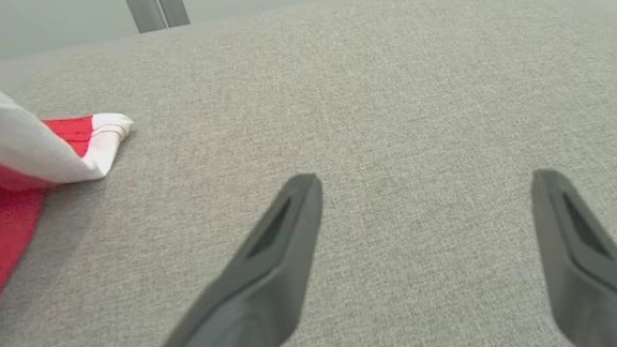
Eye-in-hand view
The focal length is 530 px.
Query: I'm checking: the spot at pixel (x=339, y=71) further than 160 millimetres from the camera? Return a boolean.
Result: true
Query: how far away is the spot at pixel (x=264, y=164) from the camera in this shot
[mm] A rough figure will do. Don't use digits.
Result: two hundred ninety-eight millimetres
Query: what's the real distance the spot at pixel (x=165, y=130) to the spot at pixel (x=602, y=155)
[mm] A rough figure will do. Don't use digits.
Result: two hundred fifty-five millimetres
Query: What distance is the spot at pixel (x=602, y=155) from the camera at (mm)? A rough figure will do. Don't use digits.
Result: two hundred sixty millimetres
